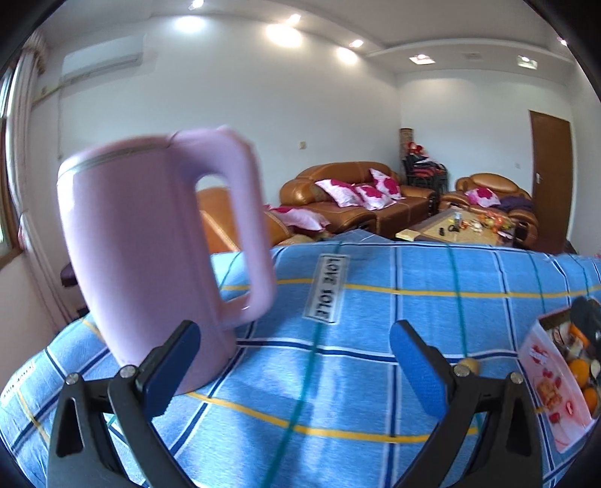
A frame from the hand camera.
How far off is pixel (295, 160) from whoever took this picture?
About 243.5cm.

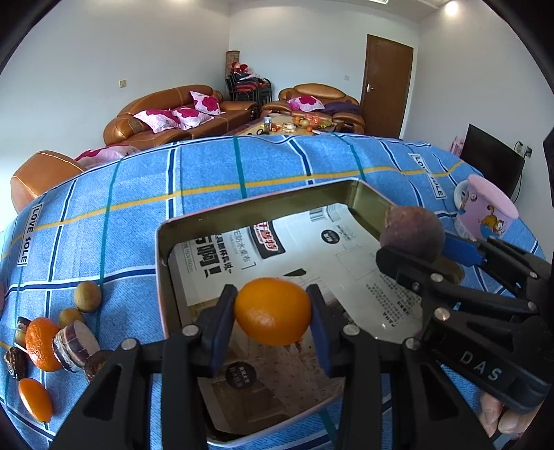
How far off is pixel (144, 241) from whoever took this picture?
About 17.9cm.

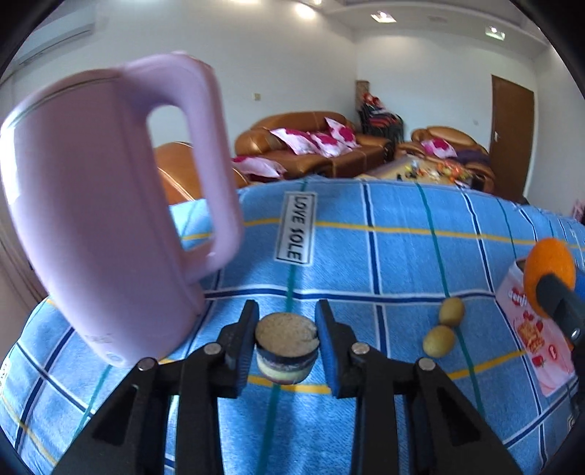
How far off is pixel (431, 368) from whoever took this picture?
About 6.0cm.

